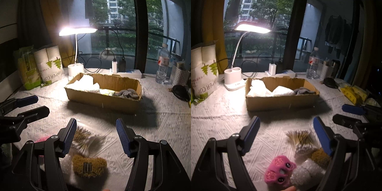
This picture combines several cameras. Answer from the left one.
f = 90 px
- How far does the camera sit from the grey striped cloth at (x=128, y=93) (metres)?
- roughly 0.288 metres
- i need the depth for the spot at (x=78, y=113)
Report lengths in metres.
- roughly 0.301 metres
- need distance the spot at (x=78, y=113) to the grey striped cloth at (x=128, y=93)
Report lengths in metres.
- roughly 0.183 metres
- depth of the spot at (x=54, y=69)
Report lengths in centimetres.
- roughly 44.6 centimetres
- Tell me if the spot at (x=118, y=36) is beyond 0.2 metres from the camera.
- yep
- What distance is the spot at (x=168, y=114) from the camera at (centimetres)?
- roughly 24.5 centimetres
